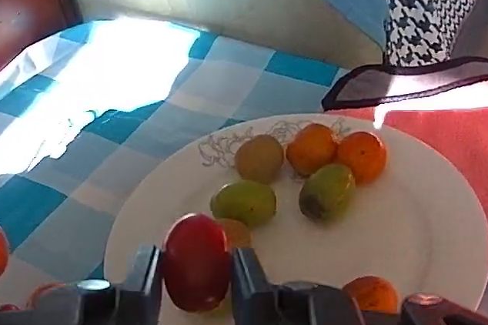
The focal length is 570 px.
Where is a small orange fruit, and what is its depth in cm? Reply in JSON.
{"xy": [360, 151], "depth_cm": 31.3}
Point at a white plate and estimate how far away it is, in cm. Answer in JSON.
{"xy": [416, 227], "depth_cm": 28.7}
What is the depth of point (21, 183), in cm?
38.9
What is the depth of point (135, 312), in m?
0.099
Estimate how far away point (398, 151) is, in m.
0.328
